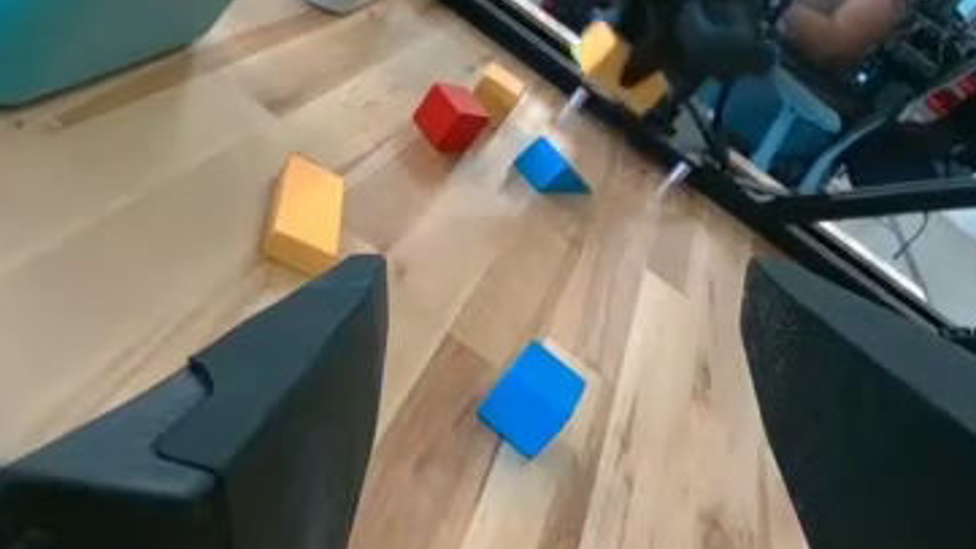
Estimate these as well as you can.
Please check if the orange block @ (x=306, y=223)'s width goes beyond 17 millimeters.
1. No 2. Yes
2. Yes
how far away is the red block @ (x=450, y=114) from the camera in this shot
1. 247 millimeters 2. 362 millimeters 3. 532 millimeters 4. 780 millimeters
3. 532 millimeters
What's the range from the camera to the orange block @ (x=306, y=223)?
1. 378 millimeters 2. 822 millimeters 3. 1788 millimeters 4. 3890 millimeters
1. 378 millimeters
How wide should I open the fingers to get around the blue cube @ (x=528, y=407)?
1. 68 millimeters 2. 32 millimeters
2. 32 millimeters
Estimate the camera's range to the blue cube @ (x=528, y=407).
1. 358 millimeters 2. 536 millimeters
1. 358 millimeters
